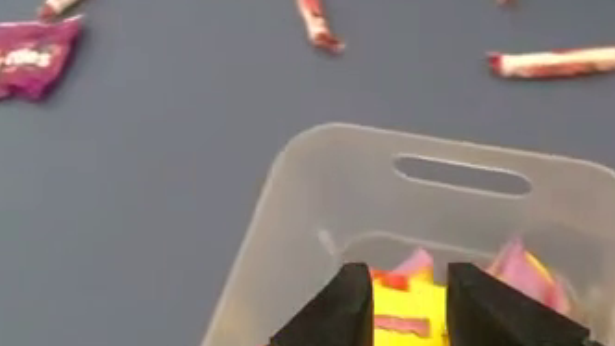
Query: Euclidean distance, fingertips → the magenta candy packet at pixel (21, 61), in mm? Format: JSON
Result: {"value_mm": 398}
